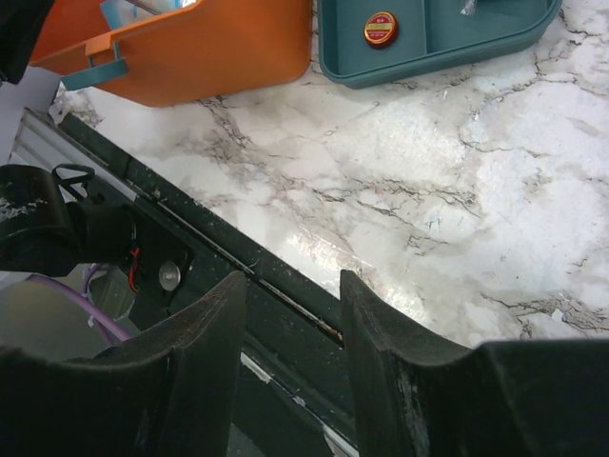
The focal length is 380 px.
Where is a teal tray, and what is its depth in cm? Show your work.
Pixel: (439, 38)
Edge pixels: (320, 44), (532, 44)
Span in pixels = 532 - 320 = 212 px
Physical span ≈ 14.6 cm
Distance from the camera = focal length * physical span / span in pixels = 380 * 14.6 / 212 = 26.2 cm
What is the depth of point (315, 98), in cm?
31.7
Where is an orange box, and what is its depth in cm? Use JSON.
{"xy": [210, 48], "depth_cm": 26.5}
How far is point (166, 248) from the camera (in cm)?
38.7
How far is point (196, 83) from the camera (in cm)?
32.8
